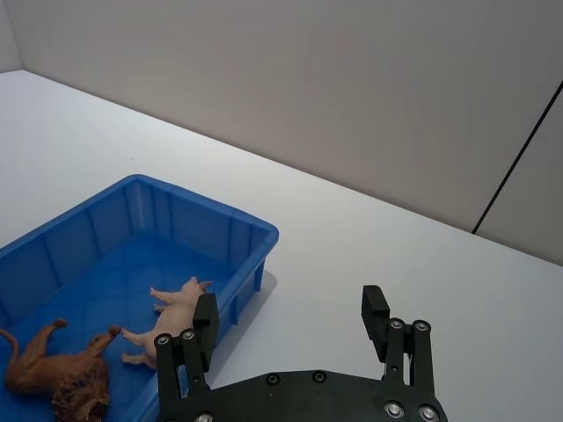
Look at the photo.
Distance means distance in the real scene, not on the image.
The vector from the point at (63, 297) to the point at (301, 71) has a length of 16.1 inches.
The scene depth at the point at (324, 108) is 20.2 inches.
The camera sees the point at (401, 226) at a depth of 19.1 inches.
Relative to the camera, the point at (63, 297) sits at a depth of 12.5 inches.
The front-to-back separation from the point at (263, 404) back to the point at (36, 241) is 7.2 inches.
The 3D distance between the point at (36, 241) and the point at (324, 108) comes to 15.5 inches.
